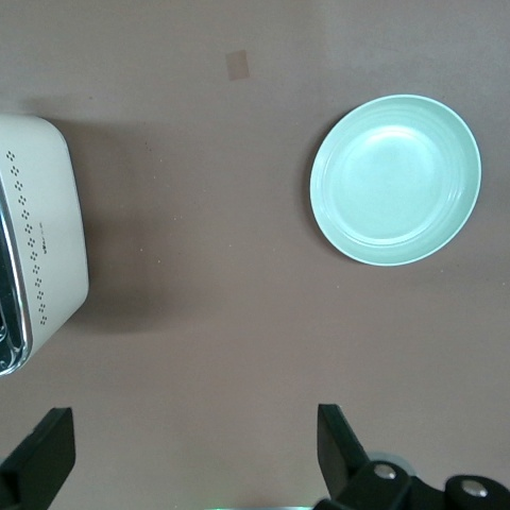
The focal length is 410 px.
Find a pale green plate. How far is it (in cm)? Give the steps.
Position in the image: (396, 174)
Edges: (395, 96), (395, 265)
Apparent size = 265 - 96 = 169 px
True size ≈ 19.8 cm
Distance = focal length × true size / apparent size = 410 × 19.8 / 169 = 48.0 cm
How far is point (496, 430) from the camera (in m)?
0.59
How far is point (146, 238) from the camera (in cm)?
52.8
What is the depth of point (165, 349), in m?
0.57
